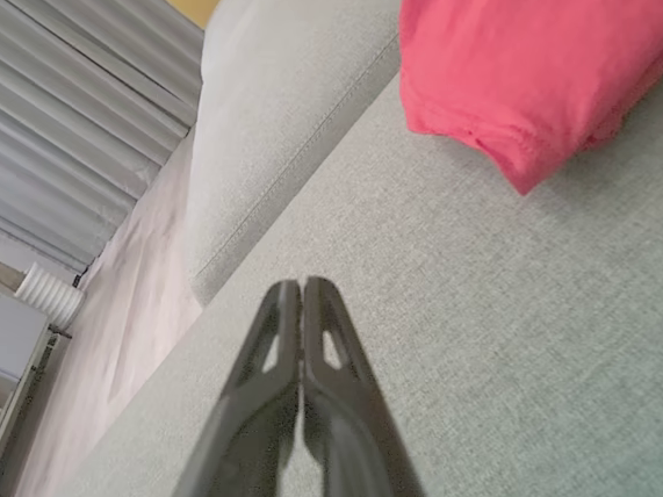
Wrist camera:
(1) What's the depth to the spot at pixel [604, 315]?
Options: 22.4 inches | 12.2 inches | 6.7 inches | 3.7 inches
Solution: 6.7 inches
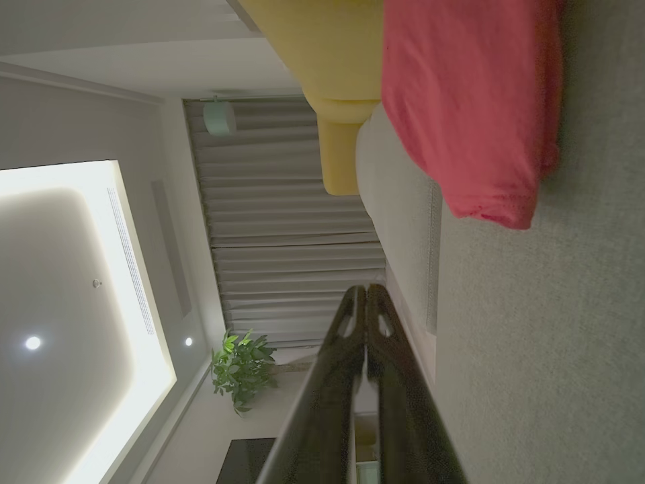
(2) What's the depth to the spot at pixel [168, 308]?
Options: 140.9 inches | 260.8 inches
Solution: 140.9 inches
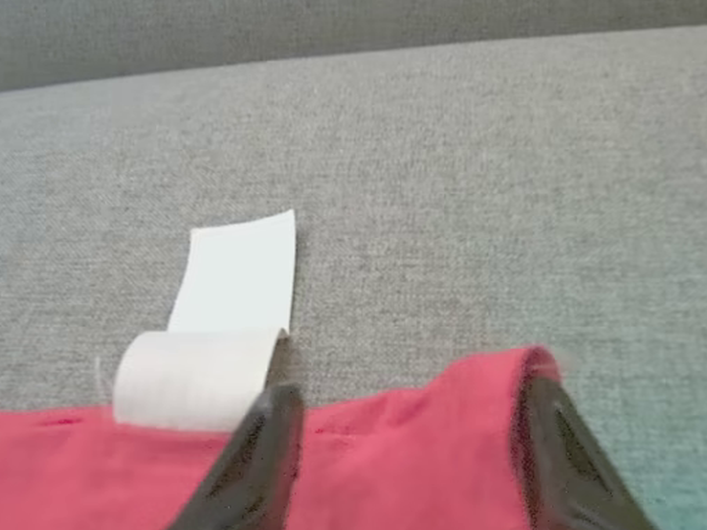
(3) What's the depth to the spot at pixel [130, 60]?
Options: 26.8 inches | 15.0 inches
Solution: 15.0 inches
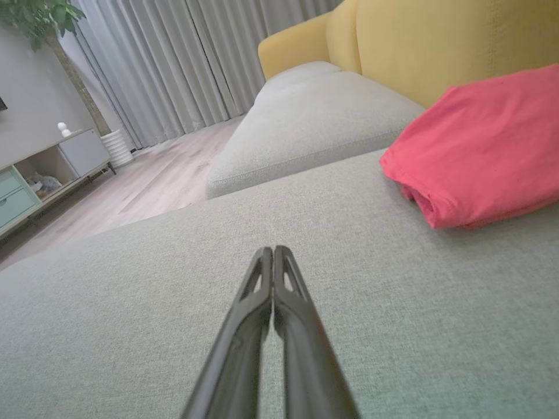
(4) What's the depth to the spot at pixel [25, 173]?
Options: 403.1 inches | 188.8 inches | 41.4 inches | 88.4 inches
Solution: 88.4 inches
